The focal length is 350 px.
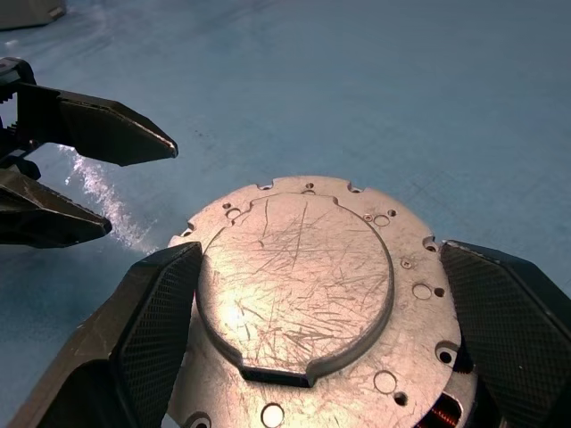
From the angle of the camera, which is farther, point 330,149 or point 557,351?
point 330,149

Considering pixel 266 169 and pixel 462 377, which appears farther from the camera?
pixel 266 169

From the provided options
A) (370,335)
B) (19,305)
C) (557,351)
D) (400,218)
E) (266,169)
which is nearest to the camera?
(557,351)

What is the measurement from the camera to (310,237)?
10.2 cm

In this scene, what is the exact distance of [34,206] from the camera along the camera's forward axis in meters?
0.106

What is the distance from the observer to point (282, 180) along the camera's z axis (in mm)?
127

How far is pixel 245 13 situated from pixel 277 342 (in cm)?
44.3

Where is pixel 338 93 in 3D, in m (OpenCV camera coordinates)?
(0.043, -0.088, 0.260)

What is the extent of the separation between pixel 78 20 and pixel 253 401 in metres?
0.621

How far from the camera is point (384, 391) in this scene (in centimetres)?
7.5

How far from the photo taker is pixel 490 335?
7.5cm

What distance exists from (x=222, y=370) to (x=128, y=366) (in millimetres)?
28

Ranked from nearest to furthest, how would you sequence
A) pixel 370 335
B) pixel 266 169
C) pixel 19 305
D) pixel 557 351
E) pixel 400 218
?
pixel 557 351, pixel 370 335, pixel 400 218, pixel 19 305, pixel 266 169

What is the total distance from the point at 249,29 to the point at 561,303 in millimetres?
398

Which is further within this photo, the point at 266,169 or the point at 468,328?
the point at 266,169

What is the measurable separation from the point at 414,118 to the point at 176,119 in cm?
17.3

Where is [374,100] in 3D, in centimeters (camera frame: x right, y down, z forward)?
(6.6, -7.9, 24.7)

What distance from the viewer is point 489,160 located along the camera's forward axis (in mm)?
188

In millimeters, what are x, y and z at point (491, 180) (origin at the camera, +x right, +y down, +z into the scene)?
(107, -16, 177)

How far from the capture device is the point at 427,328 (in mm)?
84

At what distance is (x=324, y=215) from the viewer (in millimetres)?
107

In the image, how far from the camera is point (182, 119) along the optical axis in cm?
27.1

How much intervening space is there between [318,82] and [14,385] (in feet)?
0.849
